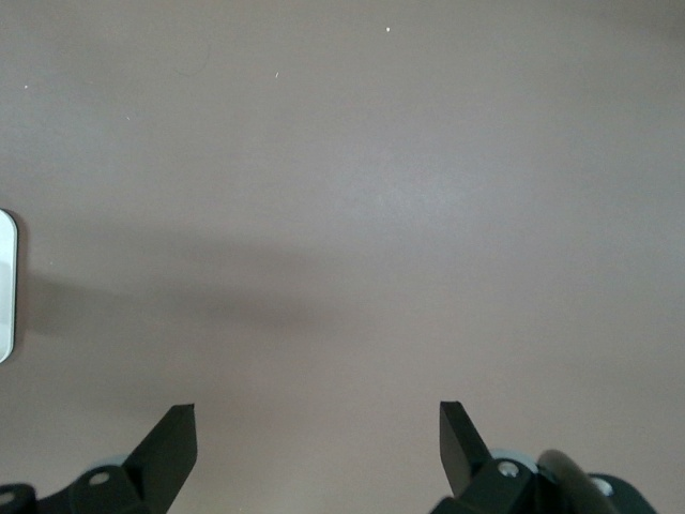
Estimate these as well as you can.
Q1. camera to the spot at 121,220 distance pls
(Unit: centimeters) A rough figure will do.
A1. Maybe 56 cm.

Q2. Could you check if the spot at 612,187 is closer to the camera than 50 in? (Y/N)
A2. Y

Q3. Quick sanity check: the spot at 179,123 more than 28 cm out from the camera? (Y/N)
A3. Y

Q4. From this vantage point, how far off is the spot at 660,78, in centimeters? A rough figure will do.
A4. About 55 cm from the camera.

